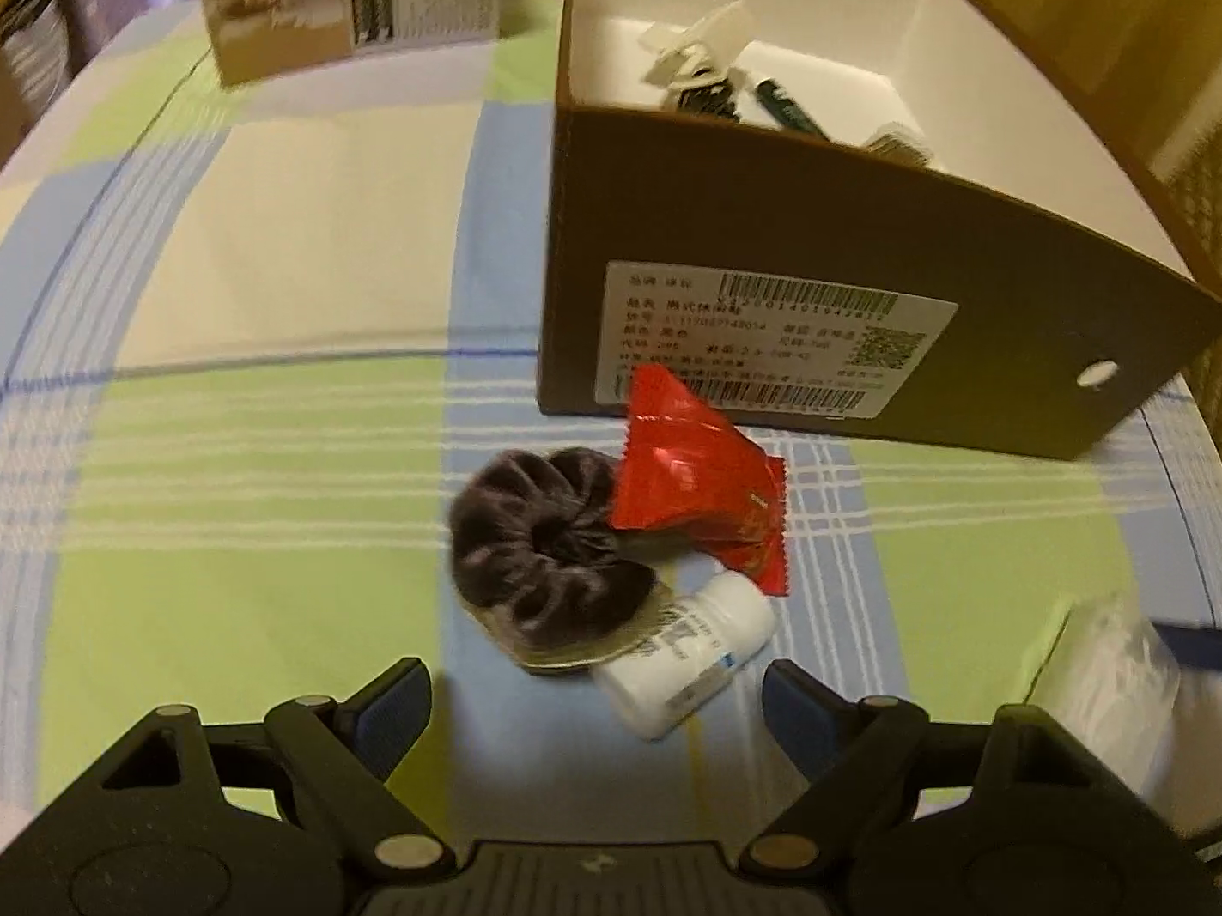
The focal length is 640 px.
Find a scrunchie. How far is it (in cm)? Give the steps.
Location: (535, 545)
Edges: (509, 451), (577, 643)
Size in pixels = sqrt((577 - 509)^2 + (643 - 451)^2) = 204 px
Real size: about 5.2 cm
Distance = focal length * real size / size in pixels = 640 * 5.2 / 204 = 16.3 cm
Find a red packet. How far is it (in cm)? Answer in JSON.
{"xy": [693, 472], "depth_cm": 17.0}
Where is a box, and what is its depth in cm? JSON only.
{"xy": [273, 18], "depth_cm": 25.2}
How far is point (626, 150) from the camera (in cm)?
11.7
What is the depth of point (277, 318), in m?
0.22
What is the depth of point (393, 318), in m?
0.22
